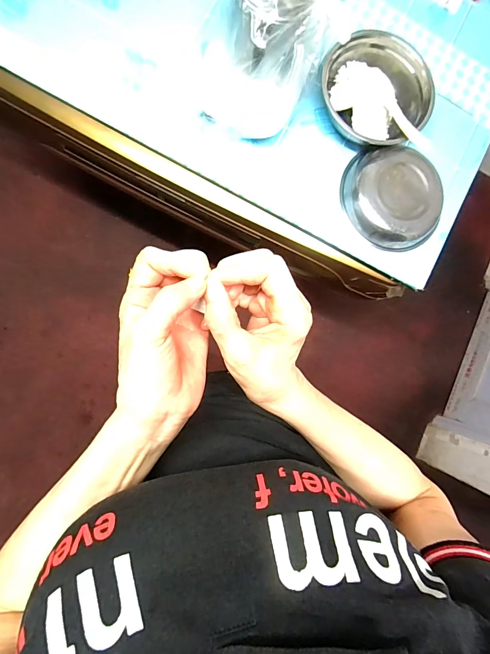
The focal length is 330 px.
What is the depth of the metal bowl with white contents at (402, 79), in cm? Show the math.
Endpoints: (376, 29), (376, 145)
Real size ≈ 18.9 cm
Size in the image = 145 - 29 = 116 px
Depth = focal length × real size / size in the image = 330 × 18.9 / 116 = 53.8 cm
